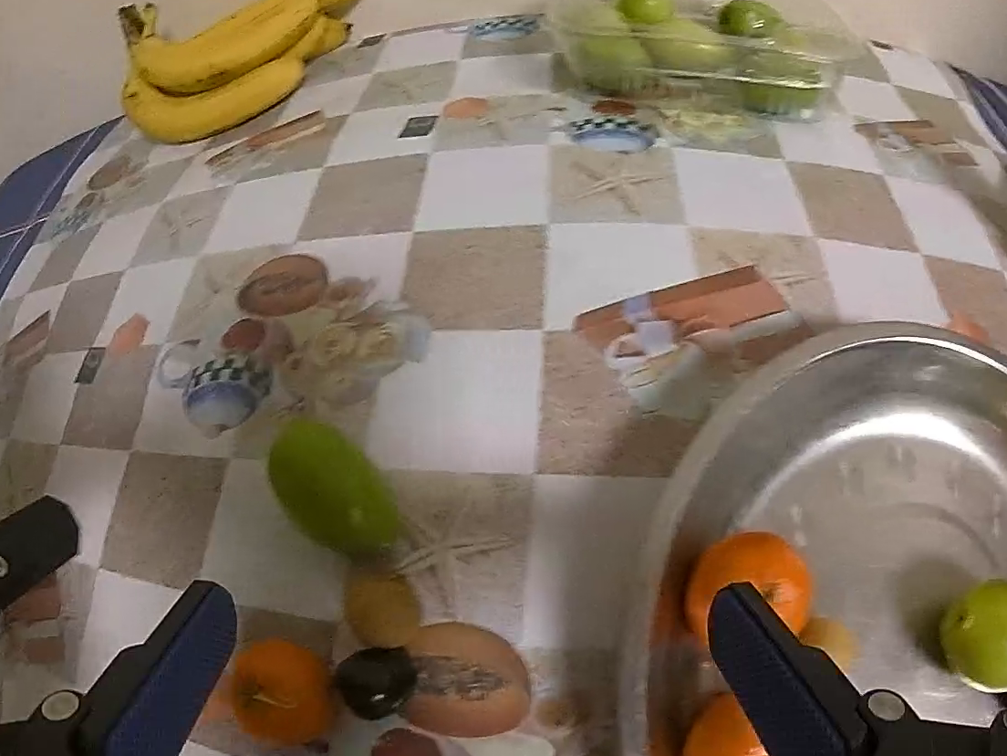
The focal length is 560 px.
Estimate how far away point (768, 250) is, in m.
0.223
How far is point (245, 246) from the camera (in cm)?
28.7
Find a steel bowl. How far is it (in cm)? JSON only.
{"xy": [918, 467], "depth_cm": 16.7}
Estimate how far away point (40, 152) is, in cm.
48.8
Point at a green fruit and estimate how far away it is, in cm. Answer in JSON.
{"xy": [331, 488], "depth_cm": 18.1}
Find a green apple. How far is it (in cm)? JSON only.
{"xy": [676, 43], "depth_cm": 24.0}
